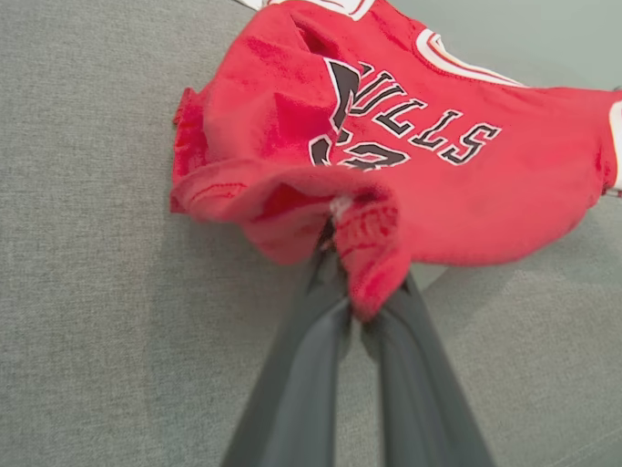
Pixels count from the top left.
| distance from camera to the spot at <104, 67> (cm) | 27 |
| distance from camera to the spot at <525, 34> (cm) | 96 |
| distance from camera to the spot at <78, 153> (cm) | 23 |
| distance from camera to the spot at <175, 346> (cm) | 21 |
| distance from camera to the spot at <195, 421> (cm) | 20 |
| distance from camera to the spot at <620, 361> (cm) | 33 |
